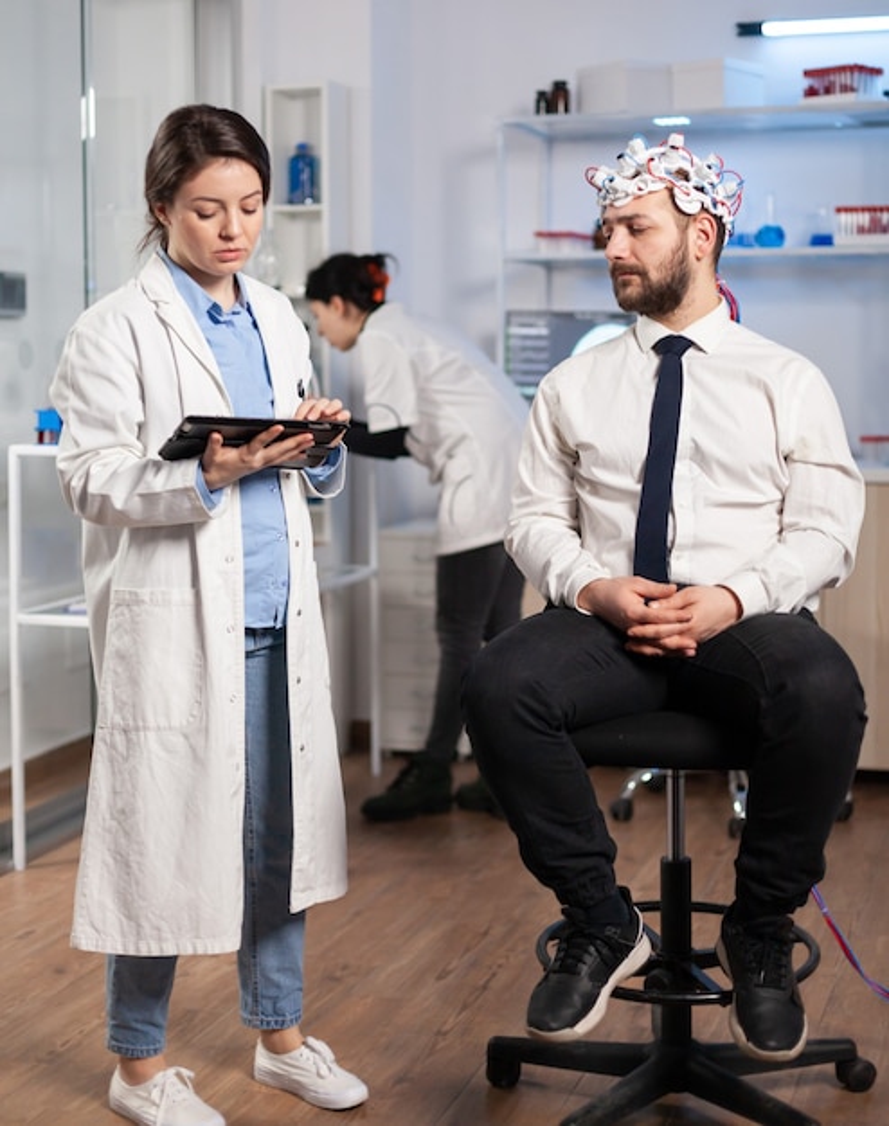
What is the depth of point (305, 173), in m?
4.473
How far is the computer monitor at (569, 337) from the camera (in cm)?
477.7
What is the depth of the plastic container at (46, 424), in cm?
358.8
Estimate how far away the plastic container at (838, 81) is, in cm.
439.5
